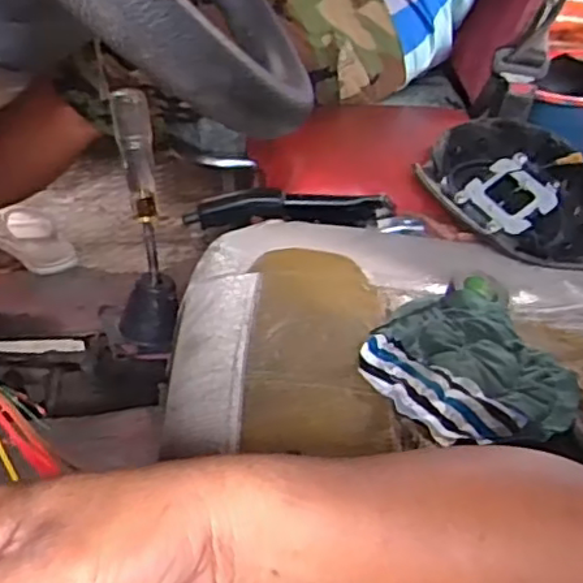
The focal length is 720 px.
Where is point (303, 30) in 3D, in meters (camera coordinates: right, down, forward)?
(0.015, -0.307, 0.883)

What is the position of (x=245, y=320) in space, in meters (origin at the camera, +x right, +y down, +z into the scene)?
(-0.036, 0.024, 0.570)

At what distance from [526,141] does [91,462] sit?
2.090 ft

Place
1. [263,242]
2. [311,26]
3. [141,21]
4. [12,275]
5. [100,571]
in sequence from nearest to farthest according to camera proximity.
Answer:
[141,21]
[100,571]
[263,242]
[311,26]
[12,275]

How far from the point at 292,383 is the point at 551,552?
0.241 metres

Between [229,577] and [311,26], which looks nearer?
[229,577]

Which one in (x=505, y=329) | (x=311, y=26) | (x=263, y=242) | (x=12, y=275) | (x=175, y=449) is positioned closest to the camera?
(x=175, y=449)

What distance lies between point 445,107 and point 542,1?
188 mm

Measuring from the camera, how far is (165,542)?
274 mm

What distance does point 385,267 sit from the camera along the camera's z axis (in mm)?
658

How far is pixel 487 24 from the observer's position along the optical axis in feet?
3.349

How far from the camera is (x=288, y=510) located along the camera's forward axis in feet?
1.012

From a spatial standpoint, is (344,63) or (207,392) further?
(344,63)

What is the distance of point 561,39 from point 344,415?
96.3 centimetres

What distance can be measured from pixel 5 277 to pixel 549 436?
94.5 centimetres

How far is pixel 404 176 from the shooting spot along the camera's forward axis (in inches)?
31.34

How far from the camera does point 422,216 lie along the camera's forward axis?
2.547ft

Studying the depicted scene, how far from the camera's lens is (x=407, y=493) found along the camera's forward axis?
1.078ft

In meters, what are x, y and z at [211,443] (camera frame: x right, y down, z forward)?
(-0.053, 0.100, 0.476)

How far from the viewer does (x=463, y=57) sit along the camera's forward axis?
3.515 feet

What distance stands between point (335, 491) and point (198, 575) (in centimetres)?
6.9

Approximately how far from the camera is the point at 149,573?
0.881 feet

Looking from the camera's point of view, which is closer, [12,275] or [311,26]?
[311,26]
